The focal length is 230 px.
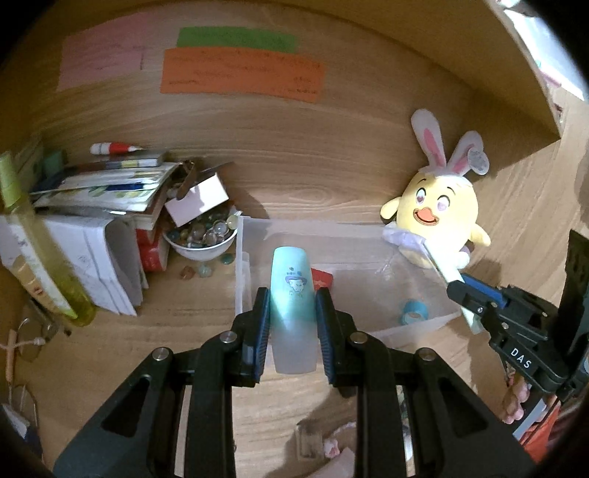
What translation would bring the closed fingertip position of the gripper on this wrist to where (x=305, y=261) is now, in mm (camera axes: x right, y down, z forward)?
(7, -21, -2)

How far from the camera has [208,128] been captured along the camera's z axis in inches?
10.15

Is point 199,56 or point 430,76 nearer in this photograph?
point 199,56

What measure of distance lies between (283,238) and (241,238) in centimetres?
6.9

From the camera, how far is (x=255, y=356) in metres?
0.069

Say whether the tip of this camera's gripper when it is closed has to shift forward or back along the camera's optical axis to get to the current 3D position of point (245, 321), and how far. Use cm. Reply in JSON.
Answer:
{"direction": "back", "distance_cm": 4.2}

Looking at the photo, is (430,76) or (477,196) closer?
(430,76)

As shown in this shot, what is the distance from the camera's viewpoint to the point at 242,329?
83 mm

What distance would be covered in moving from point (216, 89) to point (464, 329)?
1.688 feet

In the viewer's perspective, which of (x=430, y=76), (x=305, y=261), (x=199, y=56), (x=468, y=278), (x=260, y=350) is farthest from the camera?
(x=430, y=76)

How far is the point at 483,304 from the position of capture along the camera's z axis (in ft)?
0.425

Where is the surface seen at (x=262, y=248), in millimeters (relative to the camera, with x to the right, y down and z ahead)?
(-42, 14, 299)

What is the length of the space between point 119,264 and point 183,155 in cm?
17.2

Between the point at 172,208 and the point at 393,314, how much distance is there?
1.060 feet

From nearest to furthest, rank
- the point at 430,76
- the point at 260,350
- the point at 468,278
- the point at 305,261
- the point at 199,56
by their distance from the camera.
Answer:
the point at 260,350
the point at 305,261
the point at 468,278
the point at 199,56
the point at 430,76

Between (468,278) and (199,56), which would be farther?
(199,56)

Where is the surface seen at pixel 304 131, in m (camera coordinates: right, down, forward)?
(0.015, -0.151, 0.297)

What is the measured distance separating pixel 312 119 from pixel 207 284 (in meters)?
0.266

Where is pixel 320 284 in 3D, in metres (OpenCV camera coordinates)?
(0.035, 0.063, 0.295)

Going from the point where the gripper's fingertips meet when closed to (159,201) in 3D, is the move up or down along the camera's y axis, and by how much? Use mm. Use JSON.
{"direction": "up", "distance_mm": 76}

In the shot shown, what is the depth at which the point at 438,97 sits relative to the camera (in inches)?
11.27

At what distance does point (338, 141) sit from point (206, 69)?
0.217 m

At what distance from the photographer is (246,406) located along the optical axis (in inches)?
6.71

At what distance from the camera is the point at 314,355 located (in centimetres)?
10.3

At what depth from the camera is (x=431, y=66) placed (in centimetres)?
24.4

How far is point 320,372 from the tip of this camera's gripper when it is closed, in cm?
14.2

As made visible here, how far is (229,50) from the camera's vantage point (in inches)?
7.68
